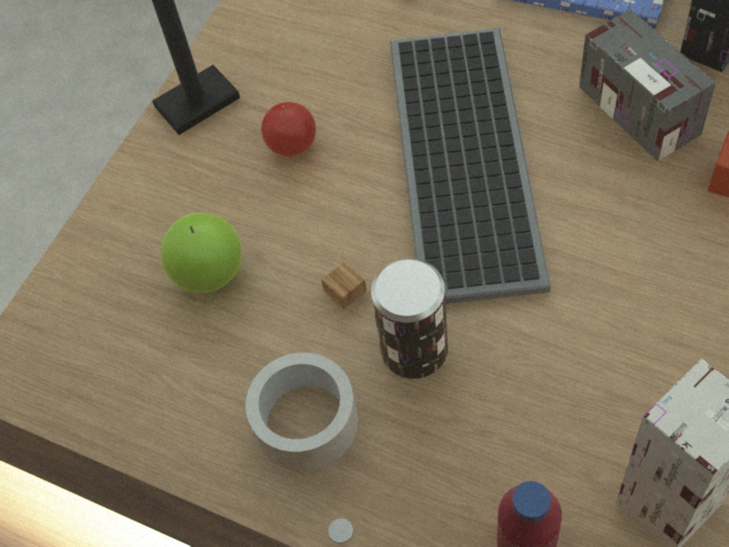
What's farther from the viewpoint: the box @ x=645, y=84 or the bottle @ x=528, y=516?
box
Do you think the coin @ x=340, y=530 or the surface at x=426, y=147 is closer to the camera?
coin @ x=340, y=530
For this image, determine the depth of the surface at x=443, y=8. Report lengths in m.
1.298
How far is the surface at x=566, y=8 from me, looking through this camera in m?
1.273
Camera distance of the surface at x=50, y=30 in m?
2.470
